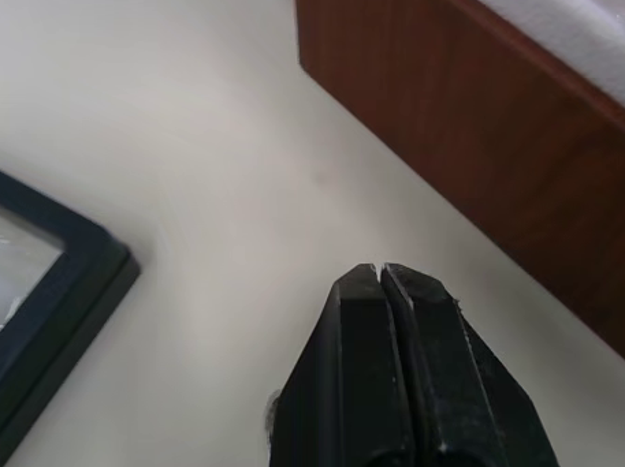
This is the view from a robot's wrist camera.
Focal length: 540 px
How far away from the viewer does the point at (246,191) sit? I'd estimate 13.6 centimeters.
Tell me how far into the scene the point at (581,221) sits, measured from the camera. Somewhere near 10.0 centimeters.
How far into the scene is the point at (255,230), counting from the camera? It's about 13.1 centimeters away.
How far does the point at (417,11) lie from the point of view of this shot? About 10.4 centimeters from the camera.
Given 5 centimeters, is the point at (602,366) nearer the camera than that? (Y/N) N.
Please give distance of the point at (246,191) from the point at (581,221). About 7.7 centimeters.
